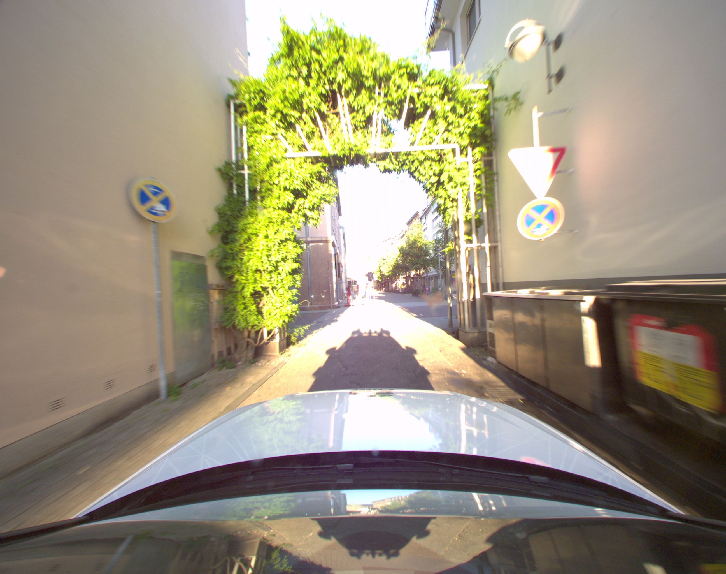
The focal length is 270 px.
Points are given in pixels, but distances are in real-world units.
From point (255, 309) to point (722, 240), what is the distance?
6.59m

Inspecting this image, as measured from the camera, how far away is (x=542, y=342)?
11.6ft

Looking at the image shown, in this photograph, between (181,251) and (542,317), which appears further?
(181,251)

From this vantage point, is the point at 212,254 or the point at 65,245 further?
the point at 212,254

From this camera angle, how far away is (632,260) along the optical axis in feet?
10.5

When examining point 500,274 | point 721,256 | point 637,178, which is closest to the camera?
point 721,256

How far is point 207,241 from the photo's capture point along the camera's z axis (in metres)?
5.39

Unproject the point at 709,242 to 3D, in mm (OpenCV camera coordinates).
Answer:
(3100, -388, 2467)

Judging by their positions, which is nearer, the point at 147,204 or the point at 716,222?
the point at 716,222

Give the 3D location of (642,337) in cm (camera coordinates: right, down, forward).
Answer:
(234, 43, 232)

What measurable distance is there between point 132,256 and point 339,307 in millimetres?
17481

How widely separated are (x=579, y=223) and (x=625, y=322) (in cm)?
203

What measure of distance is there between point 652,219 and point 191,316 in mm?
6591

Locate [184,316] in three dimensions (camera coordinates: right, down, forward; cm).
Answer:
(-311, 52, 460)

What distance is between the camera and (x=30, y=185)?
8.31ft

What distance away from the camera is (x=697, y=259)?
256cm

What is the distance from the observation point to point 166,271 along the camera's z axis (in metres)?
4.23

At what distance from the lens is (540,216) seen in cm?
410

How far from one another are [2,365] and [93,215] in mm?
1665

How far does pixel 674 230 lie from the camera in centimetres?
274

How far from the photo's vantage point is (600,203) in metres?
3.57

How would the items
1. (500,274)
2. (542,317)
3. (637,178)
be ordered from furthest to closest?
(500,274) → (542,317) → (637,178)

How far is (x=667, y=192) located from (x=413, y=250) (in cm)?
4075
